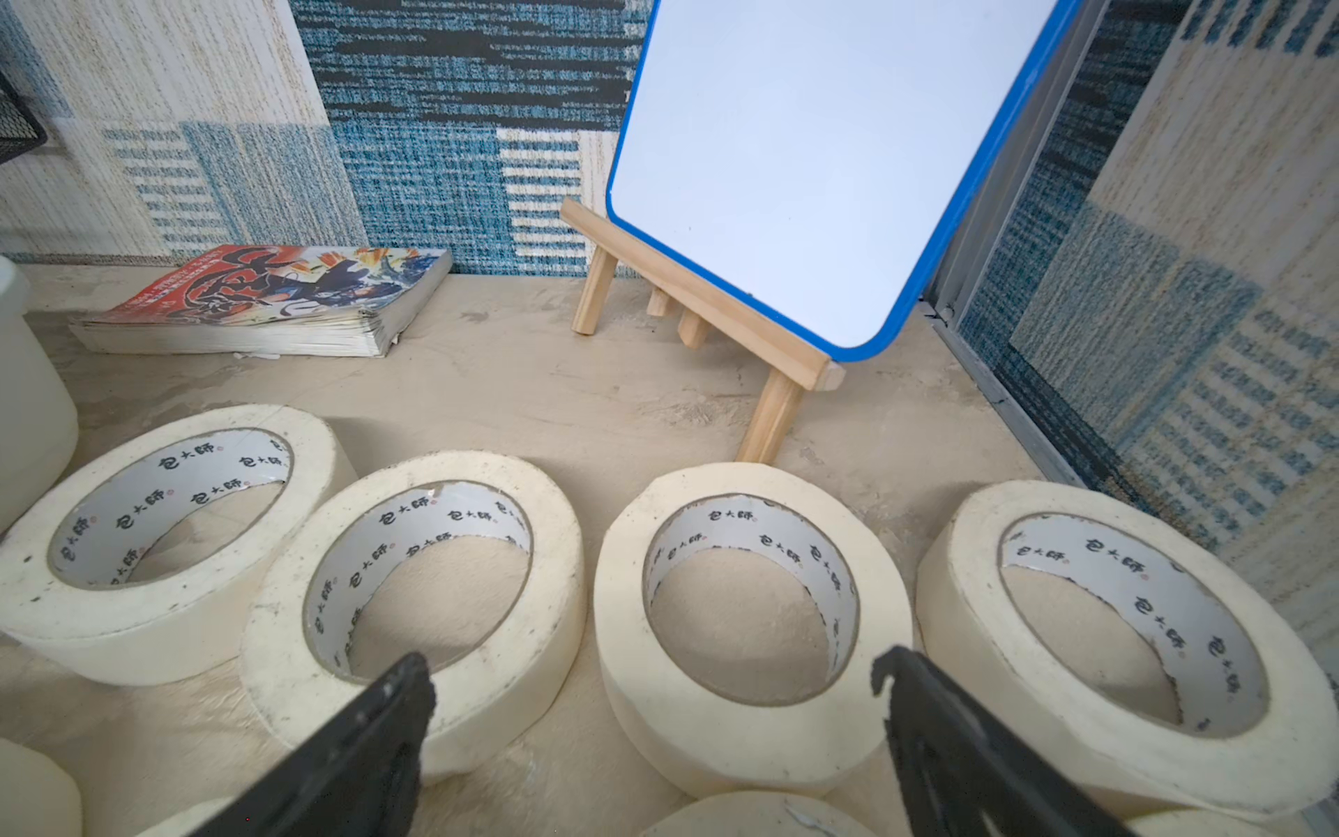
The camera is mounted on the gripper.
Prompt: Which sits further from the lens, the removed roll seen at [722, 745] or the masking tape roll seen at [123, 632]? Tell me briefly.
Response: Farther: the masking tape roll

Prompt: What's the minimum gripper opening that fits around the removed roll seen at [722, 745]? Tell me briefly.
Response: 0.111 meters, roughly.

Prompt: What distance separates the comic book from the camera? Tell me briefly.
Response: The comic book sits about 0.351 meters away.

